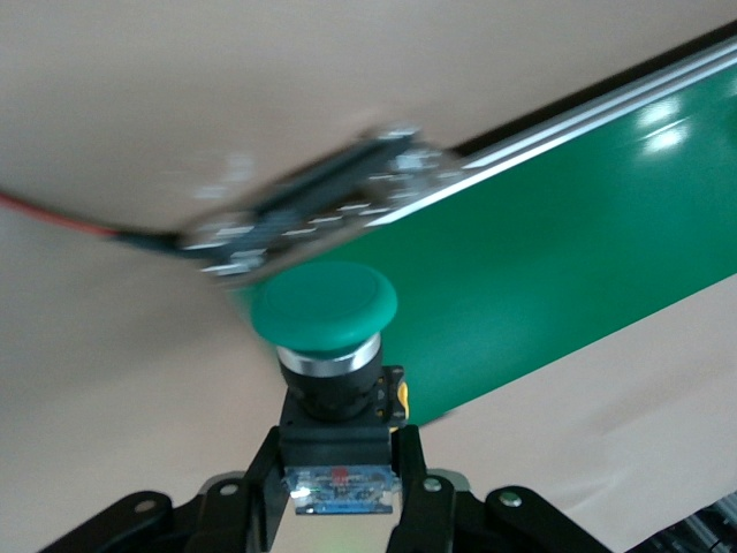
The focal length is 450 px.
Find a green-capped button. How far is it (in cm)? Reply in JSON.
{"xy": [326, 305], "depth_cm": 11.0}
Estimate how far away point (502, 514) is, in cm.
10.2
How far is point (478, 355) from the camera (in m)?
0.275
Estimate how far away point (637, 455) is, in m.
0.545
